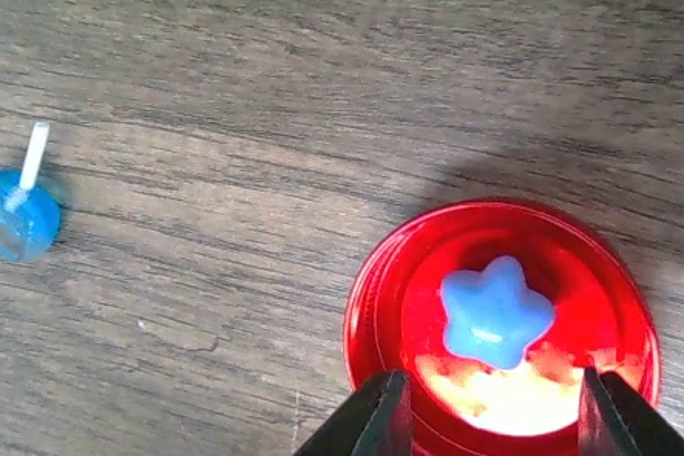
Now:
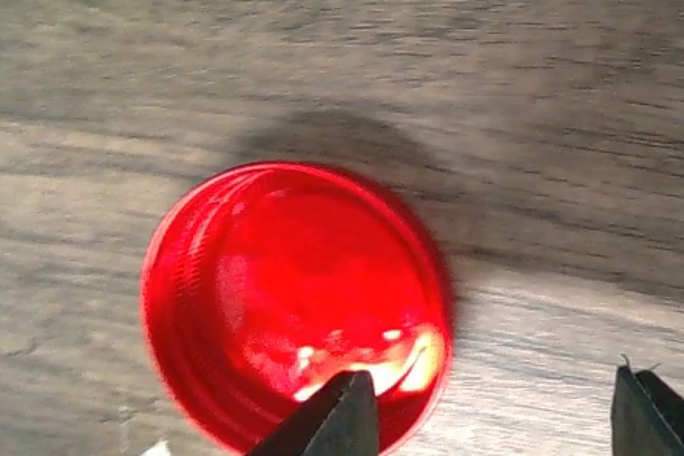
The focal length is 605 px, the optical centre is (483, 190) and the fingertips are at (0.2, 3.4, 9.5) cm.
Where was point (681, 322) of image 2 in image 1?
out of view
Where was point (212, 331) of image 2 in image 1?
[397, 354]
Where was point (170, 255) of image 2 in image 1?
[372, 281]
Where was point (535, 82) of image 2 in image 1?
out of view
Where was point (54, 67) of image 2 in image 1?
[261, 83]
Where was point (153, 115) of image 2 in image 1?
[355, 137]
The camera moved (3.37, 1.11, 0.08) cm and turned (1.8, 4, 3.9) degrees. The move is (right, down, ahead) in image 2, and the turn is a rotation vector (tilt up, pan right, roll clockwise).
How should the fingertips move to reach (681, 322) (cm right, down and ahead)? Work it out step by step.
In image 1: out of view, so can't triangulate
Estimated depth: about 11.9 cm
Right of the camera = (x - centre x) * depth / focal length = (681 - 483) * 11.9 / 605 = 3.9 cm
Down from the camera = (y - centre y) * depth / focal length = (322 - 190) * 11.9 / 605 = 2.6 cm
From the fingertips = (right, down, depth) - fingertips = (3.9, 2.6, 11.9) - (0.2, 3.4, 9.5) = (3.7, -0.8, 2.4) cm
Is that point where the fingertips would close? no
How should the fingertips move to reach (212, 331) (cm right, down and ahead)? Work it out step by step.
In image 1: (397, 354)
Lens distortion: small
With the camera's turn undone = (397, 354) rotated by (-1.8, -4, -3.9) degrees = (365, 384)
Disparity in x = 365 - 212 = 153 px
Pixels from centre = 365 - 483 = -118 px
Depth = (focal length * move right - pixels from centre * move ahead) / disparity = (605 * 3.37 - (-118) * 0.08) / 153 = (2038.85 - (-9.44)) / 153 = 2048.29 / 153 = 13.4 cm
Right of the camera = (x - centre x) * depth / focal length = (212 - 483) * 13.4 / 605 = -6.0 cm
Down from the camera = (y - centre y) * depth / focal length = (331 - 190) * 13.4 / 605 = 3.1 cm
From the fingertips = (right, down, depth) - fingertips = (-6.0, 3.1, 13.4) - (0.2, 3.4, 9.5) = (-6.2, -0.3, 3.9) cm
Is that point where the fingertips would close? no
